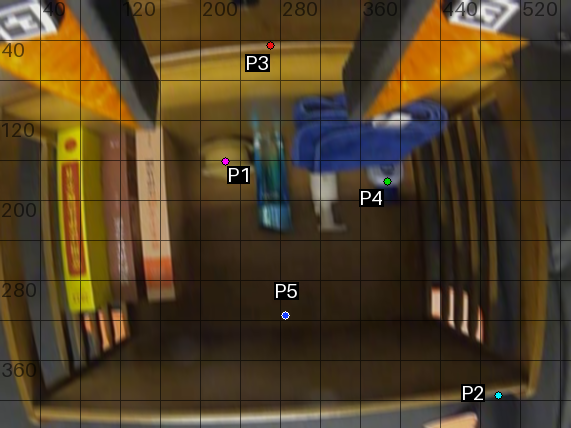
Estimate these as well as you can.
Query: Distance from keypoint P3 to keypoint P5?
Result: 21.3 in.
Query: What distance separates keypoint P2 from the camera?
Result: 42.6 in.
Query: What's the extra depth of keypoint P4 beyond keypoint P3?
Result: 12.9 in.
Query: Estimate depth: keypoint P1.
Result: 25.6 in.
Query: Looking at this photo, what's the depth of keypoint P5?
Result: 28.8 in.
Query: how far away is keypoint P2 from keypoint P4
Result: 38.3 in.
